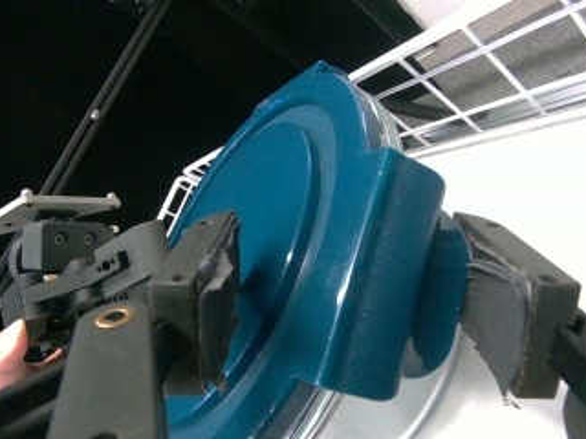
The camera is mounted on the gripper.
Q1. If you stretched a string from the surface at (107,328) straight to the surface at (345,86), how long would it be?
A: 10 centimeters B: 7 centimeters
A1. A

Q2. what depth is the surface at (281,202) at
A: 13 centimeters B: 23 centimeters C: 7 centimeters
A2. A

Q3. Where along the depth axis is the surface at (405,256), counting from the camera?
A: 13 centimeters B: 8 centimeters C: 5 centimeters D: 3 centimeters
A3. B

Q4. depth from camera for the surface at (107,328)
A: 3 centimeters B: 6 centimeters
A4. B

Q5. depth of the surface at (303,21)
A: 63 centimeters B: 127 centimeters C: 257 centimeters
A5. B

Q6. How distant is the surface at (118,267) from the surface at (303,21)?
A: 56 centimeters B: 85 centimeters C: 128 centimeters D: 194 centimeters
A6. C

